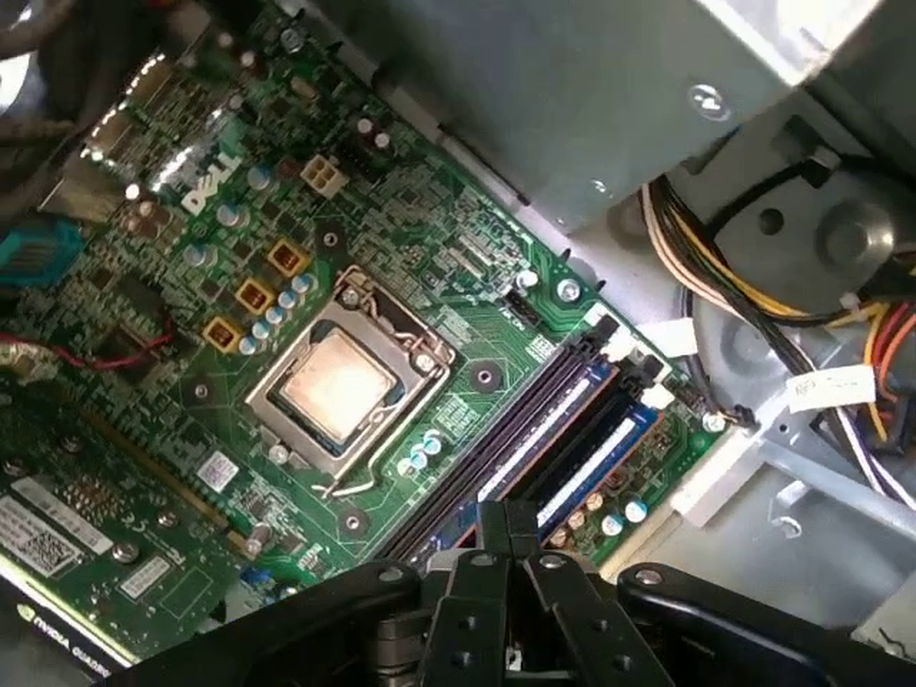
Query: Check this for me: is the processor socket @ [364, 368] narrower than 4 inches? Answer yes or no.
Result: yes
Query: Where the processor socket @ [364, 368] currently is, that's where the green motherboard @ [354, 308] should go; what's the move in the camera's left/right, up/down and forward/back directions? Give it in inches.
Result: right 0.1 inches; down 0.9 inches; back 0.0 inches
